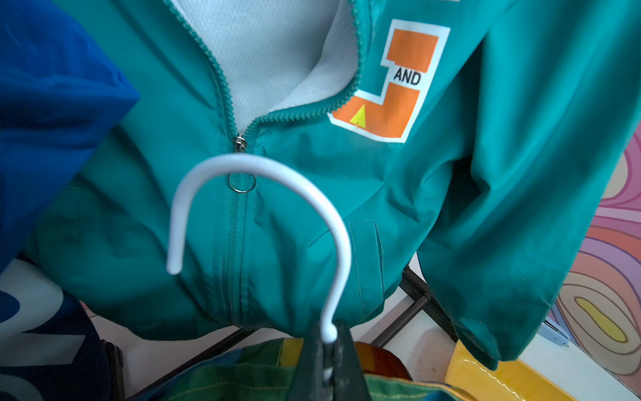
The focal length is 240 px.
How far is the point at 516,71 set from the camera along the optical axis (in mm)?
123

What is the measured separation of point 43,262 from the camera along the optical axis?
18.0 cm

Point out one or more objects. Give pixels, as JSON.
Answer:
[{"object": "white plastic hanger hook", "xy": [282, 173]}]

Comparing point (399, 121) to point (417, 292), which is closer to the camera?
point (399, 121)

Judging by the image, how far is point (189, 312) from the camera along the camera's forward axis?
23.5cm

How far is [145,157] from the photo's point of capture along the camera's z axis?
6.10 inches

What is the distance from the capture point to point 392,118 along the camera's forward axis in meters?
0.135

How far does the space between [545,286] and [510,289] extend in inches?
0.79

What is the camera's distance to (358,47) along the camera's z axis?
109 millimetres

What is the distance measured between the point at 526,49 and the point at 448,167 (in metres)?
0.069

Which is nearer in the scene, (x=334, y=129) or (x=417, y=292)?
(x=334, y=129)

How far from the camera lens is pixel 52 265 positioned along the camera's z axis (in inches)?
7.15

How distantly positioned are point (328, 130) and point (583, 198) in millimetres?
153

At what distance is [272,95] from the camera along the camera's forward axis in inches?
6.07

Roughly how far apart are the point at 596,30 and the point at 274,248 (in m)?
0.213

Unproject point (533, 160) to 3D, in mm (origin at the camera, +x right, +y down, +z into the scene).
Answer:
(130, -23, 143)

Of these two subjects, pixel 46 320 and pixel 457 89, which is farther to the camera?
pixel 46 320

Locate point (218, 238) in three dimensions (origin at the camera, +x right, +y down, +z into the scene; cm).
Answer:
(-7.8, 2.7, 18.5)
